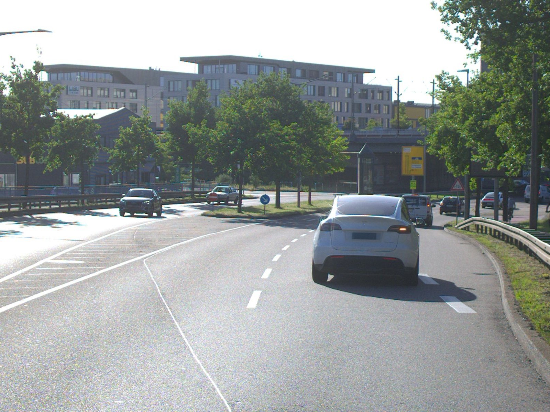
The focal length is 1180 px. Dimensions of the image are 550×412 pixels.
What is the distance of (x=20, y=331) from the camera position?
13.1m

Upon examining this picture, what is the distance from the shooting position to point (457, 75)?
2761 inches

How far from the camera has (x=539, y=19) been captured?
23764 mm

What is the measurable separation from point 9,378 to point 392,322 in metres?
6.32

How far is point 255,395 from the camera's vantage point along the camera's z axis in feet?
30.3

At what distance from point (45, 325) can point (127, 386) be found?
14.3ft

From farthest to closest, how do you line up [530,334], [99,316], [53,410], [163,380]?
[99,316] > [530,334] > [163,380] > [53,410]

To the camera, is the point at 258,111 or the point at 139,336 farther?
the point at 258,111

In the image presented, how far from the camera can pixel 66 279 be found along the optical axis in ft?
67.9

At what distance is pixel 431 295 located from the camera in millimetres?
19977

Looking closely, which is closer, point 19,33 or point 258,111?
point 19,33

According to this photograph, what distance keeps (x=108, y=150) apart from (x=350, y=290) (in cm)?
5453

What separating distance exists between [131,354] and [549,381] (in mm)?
3935

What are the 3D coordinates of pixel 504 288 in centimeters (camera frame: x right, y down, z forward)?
(432, 155, 2217)

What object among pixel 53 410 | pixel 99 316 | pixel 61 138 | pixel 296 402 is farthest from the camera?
pixel 61 138

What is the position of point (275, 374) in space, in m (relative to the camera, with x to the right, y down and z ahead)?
(0.01, 1.47, 10.33)

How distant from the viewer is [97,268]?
24.0 meters

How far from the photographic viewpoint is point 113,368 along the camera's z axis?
10.5m

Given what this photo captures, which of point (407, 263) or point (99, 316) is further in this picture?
point (407, 263)

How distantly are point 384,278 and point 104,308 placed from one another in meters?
5.78

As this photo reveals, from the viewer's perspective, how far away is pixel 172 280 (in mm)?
21748

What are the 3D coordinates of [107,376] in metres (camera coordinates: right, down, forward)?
(-1.44, 1.46, 10.11)

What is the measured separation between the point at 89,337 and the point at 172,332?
111cm
